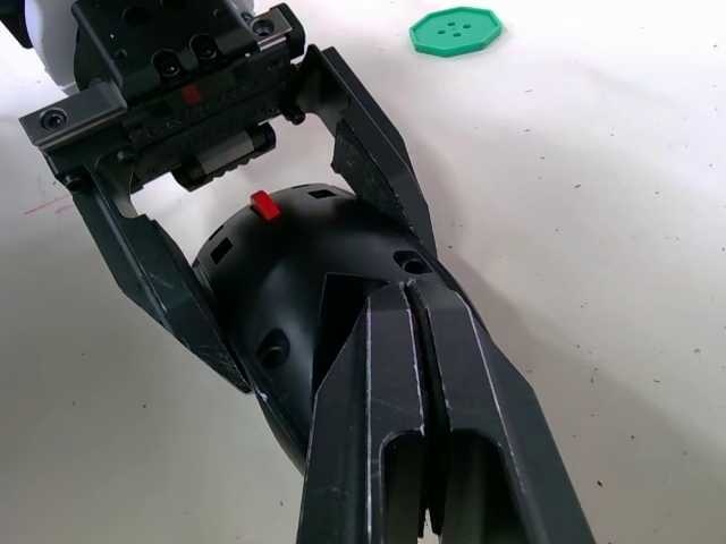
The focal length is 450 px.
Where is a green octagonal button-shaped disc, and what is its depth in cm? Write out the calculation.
Pixel: (449, 33)
Endpoints: (411, 41), (499, 22)
Apparent span = √((499 − 411)² + (41 − 22)²) = 90 px
Actual span ≈ 4.6 cm
Distance = focal length × actual span / apparent span = 450 × 4.6 / 90 = 23.0 cm
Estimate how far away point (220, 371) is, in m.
0.11
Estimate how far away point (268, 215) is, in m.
0.13
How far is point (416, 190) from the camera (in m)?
0.13
